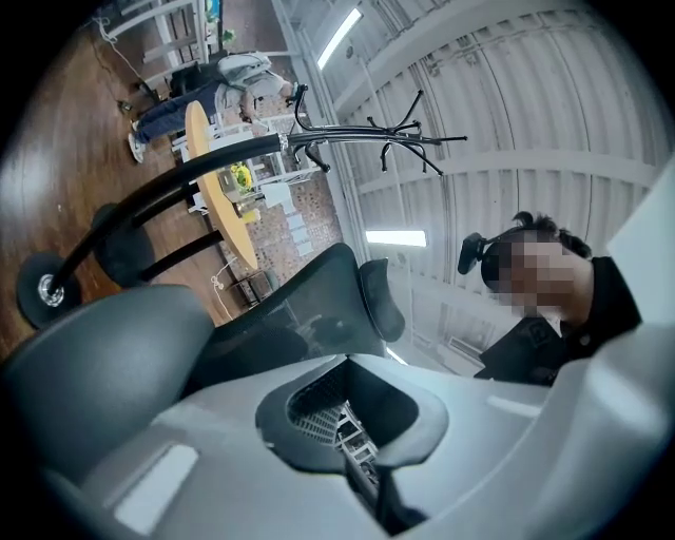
distance from camera to pixel (396, 288)? 287 centimeters
How much distance separates the camera from pixel (382, 207)? 246 centimeters
Which sits in front relative to the camera, pixel (334, 201) or pixel (262, 239)? pixel (262, 239)
Compute the depth difference, pixel (252, 299) minus pixel (199, 289). 108 centimeters
Can you tell if pixel (389, 237) is more than 100 centimeters away from the camera? yes
